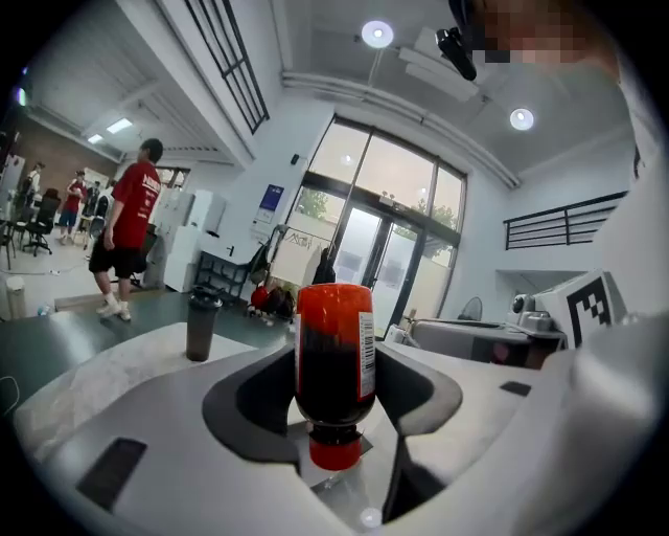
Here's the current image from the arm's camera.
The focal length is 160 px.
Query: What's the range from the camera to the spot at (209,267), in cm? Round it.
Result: 231 cm
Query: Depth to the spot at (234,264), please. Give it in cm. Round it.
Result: 207 cm
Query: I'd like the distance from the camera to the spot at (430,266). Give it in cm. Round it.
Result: 300 cm
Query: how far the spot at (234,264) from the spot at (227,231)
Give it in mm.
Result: 790 mm
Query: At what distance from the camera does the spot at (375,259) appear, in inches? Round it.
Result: 115 in
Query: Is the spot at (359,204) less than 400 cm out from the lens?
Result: yes
